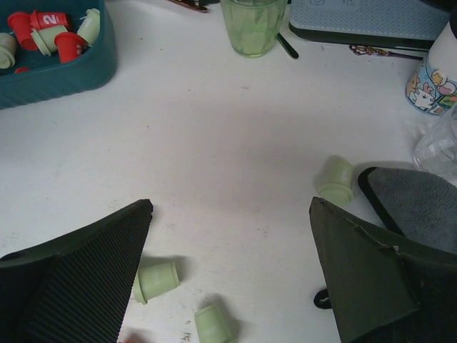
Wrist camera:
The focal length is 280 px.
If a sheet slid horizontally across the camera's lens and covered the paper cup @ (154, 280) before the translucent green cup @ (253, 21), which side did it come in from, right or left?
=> left
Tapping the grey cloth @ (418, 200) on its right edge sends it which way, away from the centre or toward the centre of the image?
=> toward the centre
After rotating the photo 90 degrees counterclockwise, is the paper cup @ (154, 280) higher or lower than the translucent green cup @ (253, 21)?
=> lower
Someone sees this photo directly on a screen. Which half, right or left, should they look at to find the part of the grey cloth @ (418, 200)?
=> right
